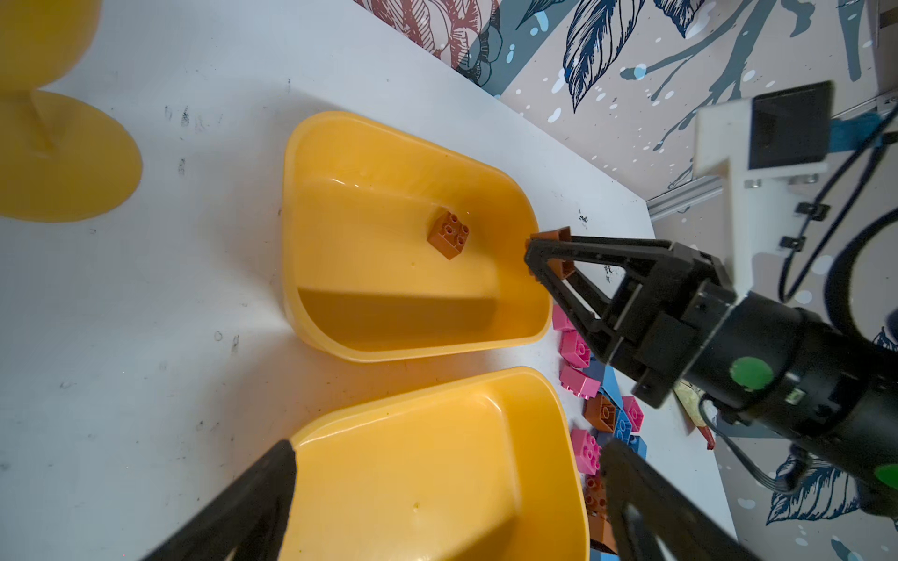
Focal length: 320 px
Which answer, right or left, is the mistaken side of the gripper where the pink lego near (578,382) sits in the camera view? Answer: left
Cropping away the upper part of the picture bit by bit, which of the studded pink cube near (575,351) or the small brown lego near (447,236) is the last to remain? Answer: the studded pink cube
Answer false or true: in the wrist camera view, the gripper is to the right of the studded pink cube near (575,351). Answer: false
